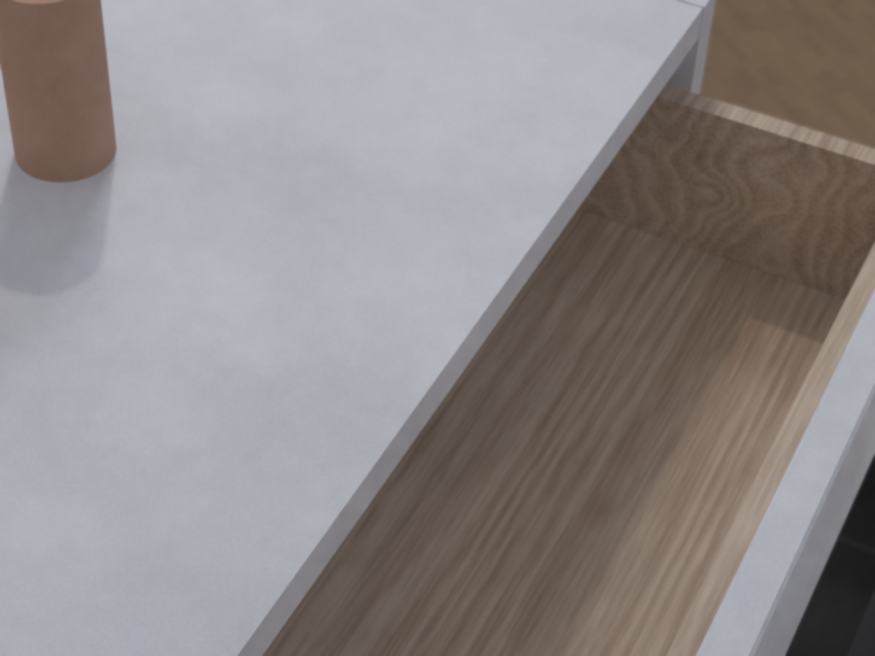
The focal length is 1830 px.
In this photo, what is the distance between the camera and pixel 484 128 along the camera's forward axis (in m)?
0.543

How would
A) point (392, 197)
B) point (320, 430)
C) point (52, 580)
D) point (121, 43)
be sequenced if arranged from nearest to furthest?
1. point (52, 580)
2. point (320, 430)
3. point (392, 197)
4. point (121, 43)

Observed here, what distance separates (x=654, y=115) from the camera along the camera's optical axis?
610 mm

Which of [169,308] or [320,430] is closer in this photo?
[320,430]

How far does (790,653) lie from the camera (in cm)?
62.2

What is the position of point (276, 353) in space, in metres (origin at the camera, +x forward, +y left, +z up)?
(0.471, 0.041, -0.006)

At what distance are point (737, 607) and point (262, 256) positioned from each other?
0.160m

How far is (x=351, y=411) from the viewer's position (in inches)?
17.97

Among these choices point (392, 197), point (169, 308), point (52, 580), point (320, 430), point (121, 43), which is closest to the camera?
point (52, 580)

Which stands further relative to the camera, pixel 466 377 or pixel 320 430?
pixel 466 377

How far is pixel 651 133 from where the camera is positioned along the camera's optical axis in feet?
2.017

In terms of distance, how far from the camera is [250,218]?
509 millimetres

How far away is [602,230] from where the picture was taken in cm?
64.3

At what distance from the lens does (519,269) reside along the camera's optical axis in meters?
0.501

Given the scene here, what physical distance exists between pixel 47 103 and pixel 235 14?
101 millimetres

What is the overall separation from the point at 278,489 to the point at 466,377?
0.523 feet

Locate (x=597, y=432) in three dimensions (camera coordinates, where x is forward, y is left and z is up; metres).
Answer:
(0.572, -0.050, -0.033)

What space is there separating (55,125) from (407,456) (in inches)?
5.79

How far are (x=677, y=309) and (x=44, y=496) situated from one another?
256 mm

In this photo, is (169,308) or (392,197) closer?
(169,308)

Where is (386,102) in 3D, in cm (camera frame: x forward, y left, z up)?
(55.1, 1.5, 6.8)

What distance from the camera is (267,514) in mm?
431

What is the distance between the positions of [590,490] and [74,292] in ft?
0.554
